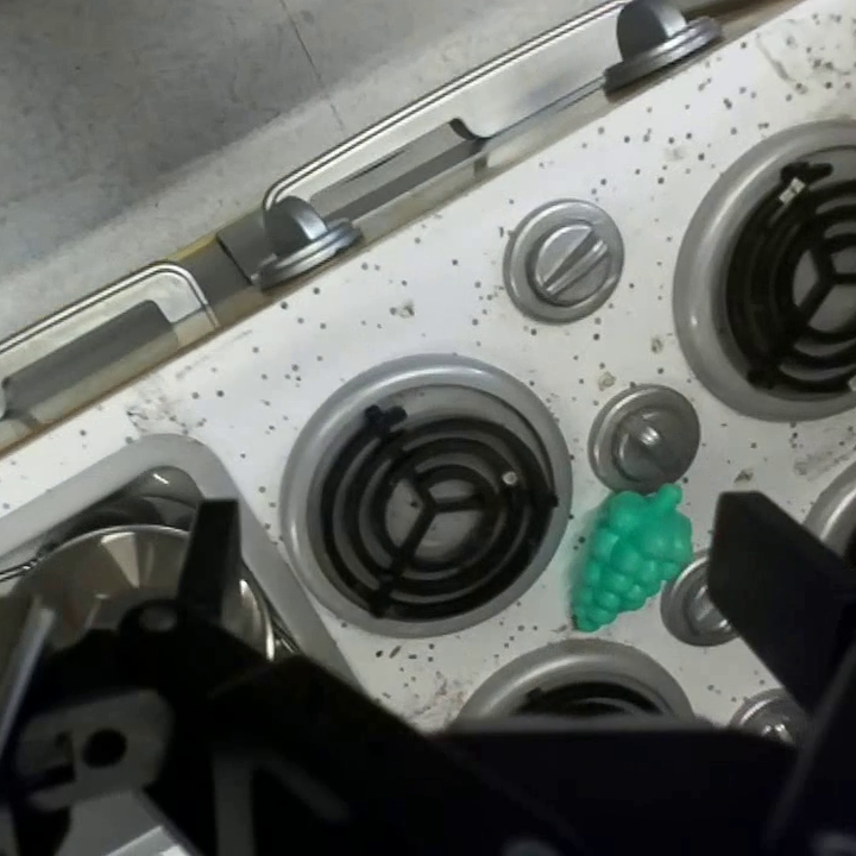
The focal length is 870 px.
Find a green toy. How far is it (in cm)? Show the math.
Location: (639, 554)
Opposite edges: (618, 494), (638, 608)
Size in pixels = sqrt((638 - 618)^2 + (608 - 494)^2) = 116 px
Physical size: about 5.4 cm
Distance from the camera = focal length * physical size / size in pixels = 870 * 5.4 / 116 = 40.5 cm
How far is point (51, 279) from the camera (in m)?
0.932
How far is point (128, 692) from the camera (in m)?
0.106
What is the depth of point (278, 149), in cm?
91.8
